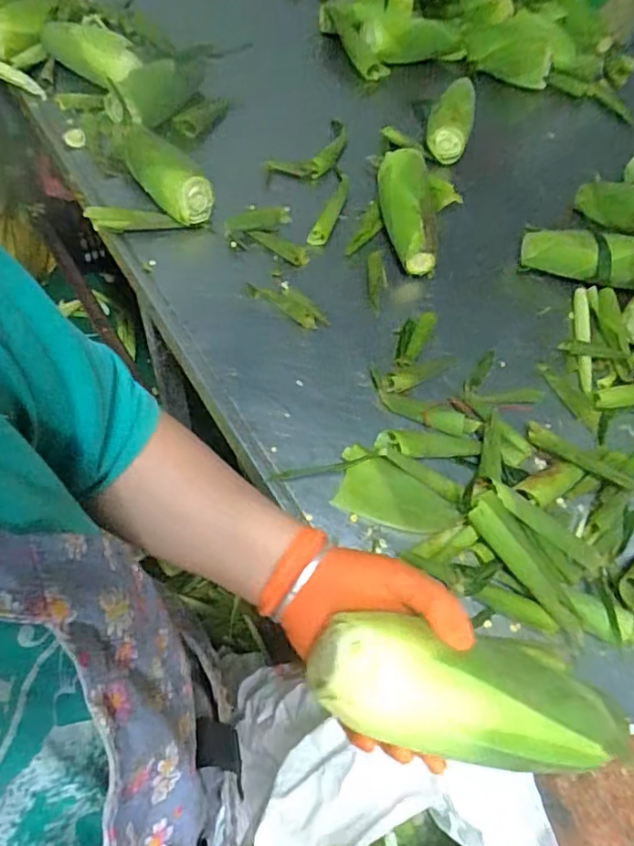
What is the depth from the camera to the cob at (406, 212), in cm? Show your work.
Edge pixels: (398, 148), (418, 277)
Actual size parallel to the image plane ≈ 18.9 cm
Size in pixels = √((418 − 398)² + (277 − 148)²) = 131 px
Focal length ≈ 570 px
Depth = focal length × actual size / size in pixels = 570 × 18.9 / 131 = 82.2 cm
